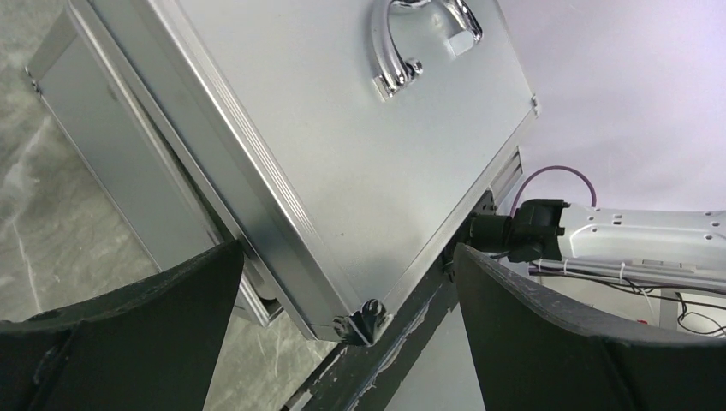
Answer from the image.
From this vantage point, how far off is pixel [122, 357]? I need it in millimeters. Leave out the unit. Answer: 76
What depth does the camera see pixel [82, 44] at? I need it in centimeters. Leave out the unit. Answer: 14.0
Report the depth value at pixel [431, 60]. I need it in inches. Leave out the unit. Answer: 7.7
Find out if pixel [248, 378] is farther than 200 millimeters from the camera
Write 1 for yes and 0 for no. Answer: 1
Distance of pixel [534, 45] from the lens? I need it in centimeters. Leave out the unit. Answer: 69.0
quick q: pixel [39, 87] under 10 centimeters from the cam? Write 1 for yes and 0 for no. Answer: 0
